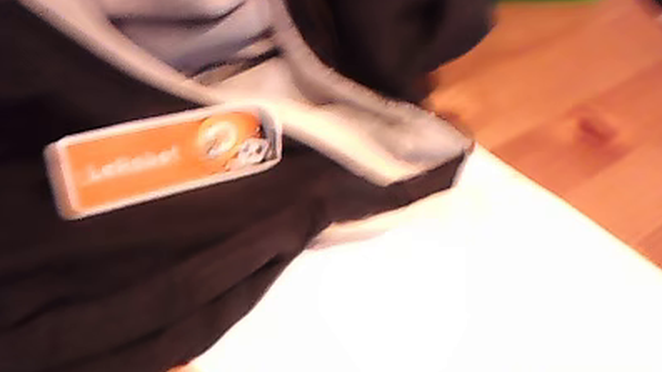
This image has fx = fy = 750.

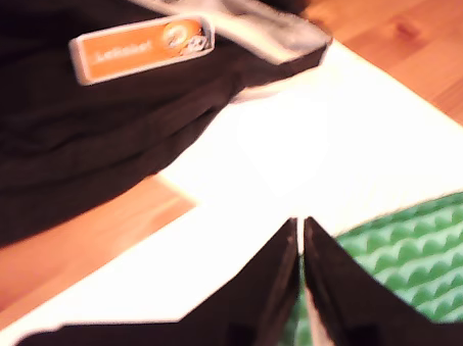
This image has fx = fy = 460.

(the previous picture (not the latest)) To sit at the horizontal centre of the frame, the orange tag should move right.
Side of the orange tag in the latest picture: left.
